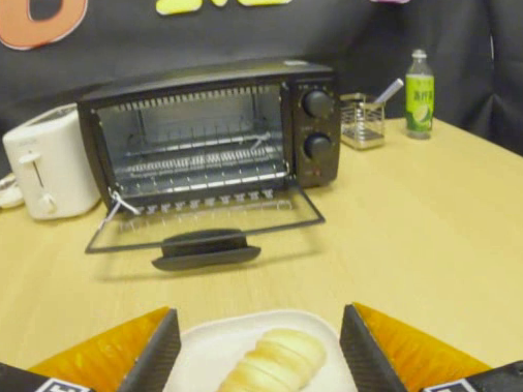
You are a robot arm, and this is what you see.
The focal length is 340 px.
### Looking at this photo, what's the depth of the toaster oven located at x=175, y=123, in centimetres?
58.1 centimetres

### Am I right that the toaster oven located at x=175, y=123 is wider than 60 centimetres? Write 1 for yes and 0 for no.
0

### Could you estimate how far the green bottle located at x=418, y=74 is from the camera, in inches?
22.7 inches

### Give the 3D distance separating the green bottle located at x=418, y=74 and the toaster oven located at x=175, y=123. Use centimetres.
47.5 centimetres

